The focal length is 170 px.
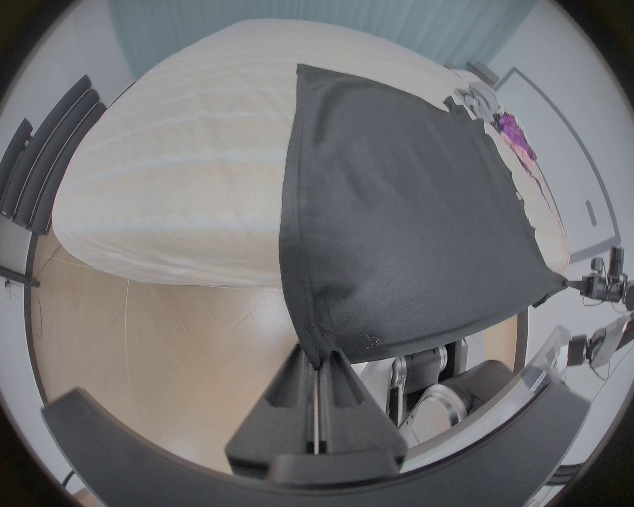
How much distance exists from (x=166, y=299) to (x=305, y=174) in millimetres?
650

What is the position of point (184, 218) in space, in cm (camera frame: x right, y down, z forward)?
(-13.3, -3.6, 14.6)

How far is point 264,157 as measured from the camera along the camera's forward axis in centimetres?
16.5

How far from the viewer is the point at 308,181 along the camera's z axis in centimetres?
15.9

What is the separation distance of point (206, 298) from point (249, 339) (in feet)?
0.66

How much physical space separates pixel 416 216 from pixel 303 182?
13.6 cm

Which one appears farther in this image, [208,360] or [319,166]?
[208,360]

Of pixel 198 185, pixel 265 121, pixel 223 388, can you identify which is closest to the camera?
pixel 198 185

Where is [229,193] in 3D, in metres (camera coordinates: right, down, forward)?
(-0.084, -0.059, 0.152)

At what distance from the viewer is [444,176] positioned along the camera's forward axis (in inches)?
8.16

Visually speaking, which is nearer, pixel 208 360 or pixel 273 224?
pixel 273 224

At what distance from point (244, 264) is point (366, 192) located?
6.89 inches

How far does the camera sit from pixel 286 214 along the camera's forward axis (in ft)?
0.51

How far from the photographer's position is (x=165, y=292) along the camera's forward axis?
483 mm

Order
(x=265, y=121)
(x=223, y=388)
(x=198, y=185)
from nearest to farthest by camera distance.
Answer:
(x=198, y=185), (x=265, y=121), (x=223, y=388)

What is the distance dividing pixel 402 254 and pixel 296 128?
0.19 metres

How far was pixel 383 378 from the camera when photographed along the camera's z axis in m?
0.29

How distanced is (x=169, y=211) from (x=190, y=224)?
0.03 meters

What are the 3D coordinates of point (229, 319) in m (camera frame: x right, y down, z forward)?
(-0.281, 0.214, 0.507)

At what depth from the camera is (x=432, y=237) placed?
0.18 m

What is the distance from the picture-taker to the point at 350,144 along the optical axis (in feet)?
0.60

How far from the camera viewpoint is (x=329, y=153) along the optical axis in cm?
17.3

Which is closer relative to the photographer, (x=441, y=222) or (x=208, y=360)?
(x=441, y=222)
